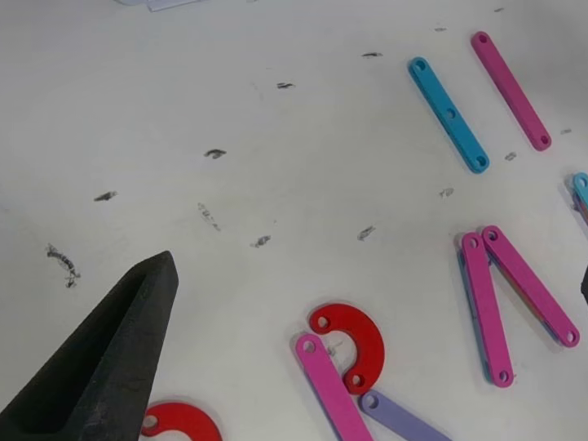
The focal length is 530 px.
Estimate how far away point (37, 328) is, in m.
0.339
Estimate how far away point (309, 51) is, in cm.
44.9
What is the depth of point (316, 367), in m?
0.381
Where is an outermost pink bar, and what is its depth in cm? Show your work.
Pixel: (512, 264)
Opposite edges: (484, 229), (576, 346)
Apparent size = √((576 - 484)² + (346 - 229)²) = 149 px
Physical size ≈ 13.1 cm
Depth = focal length × physical size / apparent size = 530 × 13.1 / 149 = 46.6 cm
